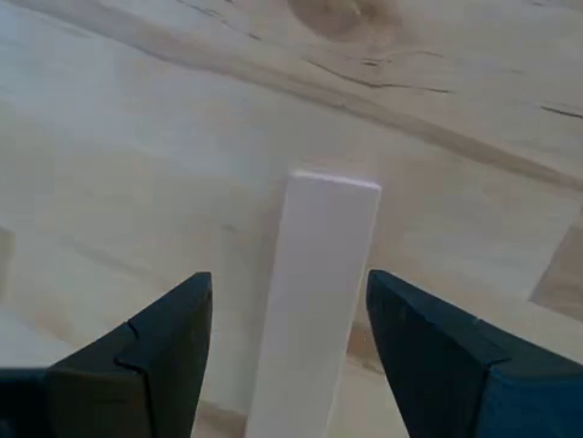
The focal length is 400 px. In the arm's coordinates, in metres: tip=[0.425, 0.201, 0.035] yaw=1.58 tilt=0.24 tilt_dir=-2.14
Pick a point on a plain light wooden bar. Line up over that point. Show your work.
Plain light wooden bar: at (316, 292)
Going straight down, the gripper lands at: (304, 256)
Offset right in the image ≈ 0.004 m
Offset up in the image ≈ -0.013 m
Image right, in the arm's axes = (cos(yaw), sin(yaw)) = (cos(1.58), sin(1.58)) = (-0.009, 1.000)
Image up, in the arm's axes = (-sin(yaw), cos(yaw)) = (-1.000, -0.009)
Move = offset right * image right + offset up * image up = 0.004 * (-0.009, 1.000) + (-0.013) * (-1.000, -0.009) = (0.013, 0.004) m
Target = tip + move = (0.425, 0.201) + (0.013, 0.004) = (0.438, 0.205) m
Distance to move = sqrt(0.013^2 + 0.004^2) = 0.014 m
Lined up before moving (within 0.02 m)? 0.014 < 0.02, so yes
